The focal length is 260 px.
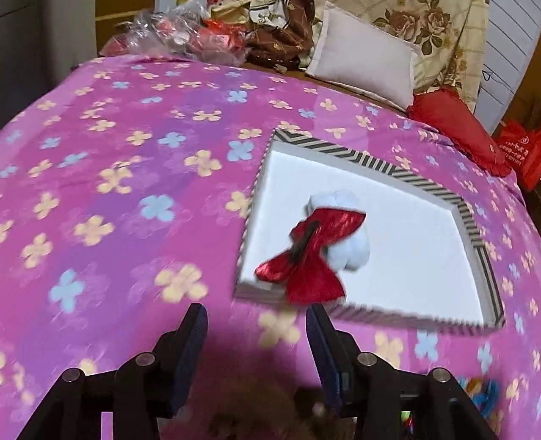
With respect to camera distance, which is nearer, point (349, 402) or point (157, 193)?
point (349, 402)

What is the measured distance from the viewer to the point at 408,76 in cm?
77.7

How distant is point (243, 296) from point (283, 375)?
71mm

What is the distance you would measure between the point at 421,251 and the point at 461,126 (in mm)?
655

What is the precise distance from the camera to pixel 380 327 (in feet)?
0.701

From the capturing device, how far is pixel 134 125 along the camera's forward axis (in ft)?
1.139

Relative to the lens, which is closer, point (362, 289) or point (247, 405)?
point (247, 405)

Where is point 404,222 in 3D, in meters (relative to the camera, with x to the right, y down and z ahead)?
(0.179, 0.000, 0.316)

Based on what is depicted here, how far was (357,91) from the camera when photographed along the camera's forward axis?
0.772m

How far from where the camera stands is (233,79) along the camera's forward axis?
1.745ft

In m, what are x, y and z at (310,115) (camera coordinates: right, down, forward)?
(0.078, -0.201, 0.469)

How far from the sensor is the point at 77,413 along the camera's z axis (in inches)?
1.58

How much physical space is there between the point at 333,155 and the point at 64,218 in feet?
1.124

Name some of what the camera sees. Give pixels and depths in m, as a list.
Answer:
- red bow clip (308, 254): 0.201 m
- striped tray (408, 176): 0.345 m
- bed (97, 178): 0.262 m

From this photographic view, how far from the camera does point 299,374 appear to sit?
0.576ft

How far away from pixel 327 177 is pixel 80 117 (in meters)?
0.433

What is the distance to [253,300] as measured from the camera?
20.0 centimetres

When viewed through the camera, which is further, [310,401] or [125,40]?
[125,40]
